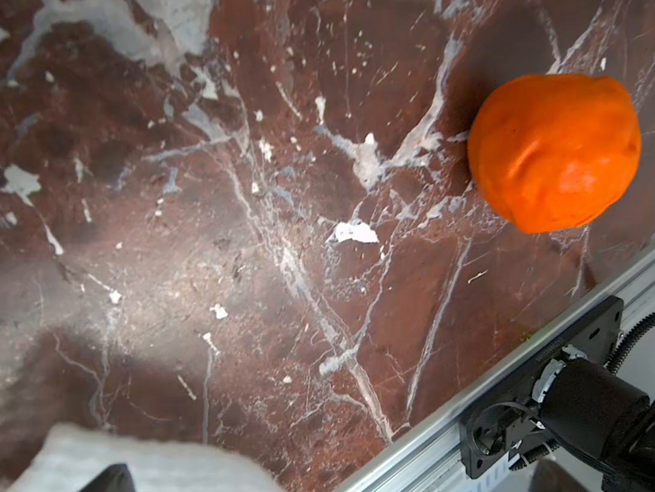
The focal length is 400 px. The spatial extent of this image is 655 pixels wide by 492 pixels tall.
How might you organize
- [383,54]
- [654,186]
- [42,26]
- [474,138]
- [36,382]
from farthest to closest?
[654,186] → [474,138] → [383,54] → [36,382] → [42,26]

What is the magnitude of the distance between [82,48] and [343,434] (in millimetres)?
217

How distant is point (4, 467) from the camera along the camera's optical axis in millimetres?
148

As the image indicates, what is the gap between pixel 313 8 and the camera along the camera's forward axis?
6.17 inches

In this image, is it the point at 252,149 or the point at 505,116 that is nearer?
the point at 252,149

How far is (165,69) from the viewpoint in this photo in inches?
5.41

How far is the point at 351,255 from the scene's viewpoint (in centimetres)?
20.3

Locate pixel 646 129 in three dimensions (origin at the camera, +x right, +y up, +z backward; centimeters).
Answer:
(25.0, 8.5, -31.7)

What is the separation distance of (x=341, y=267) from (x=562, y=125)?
0.114 meters

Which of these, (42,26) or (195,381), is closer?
(42,26)

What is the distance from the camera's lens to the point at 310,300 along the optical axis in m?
0.198

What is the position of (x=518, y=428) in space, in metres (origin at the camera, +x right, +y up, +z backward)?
(0.156, -0.139, -0.325)

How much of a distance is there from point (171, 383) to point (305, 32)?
0.478 ft

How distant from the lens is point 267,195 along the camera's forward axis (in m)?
0.170

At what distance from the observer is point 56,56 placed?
0.399 feet

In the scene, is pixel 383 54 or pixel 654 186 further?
pixel 654 186

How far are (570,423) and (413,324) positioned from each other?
0.165m

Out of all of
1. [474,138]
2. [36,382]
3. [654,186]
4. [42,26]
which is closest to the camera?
[42,26]

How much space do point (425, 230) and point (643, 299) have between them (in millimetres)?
340

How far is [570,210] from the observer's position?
18.7cm

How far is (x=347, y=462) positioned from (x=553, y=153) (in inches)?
7.85

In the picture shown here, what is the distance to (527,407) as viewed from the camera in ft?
1.055

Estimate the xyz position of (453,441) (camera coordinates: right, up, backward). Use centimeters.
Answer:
(9.8, -14.1, -30.8)
